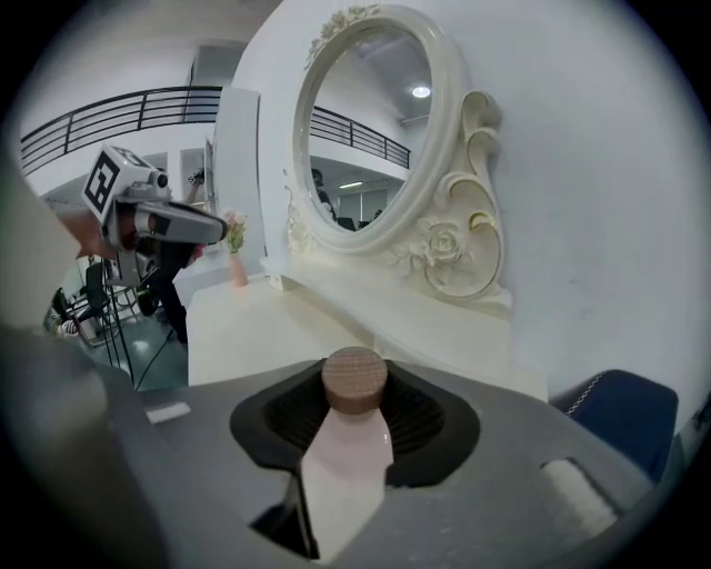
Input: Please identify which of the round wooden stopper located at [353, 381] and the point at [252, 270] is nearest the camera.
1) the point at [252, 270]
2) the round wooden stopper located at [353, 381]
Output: 2
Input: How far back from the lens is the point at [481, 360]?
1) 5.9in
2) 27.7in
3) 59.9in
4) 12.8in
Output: 1
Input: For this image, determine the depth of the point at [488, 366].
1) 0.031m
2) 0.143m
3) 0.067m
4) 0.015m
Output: 2
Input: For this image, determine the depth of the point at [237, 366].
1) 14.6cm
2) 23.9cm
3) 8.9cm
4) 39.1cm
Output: 2
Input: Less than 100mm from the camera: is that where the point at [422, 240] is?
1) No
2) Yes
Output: 1
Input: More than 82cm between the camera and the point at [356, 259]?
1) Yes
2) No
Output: 2
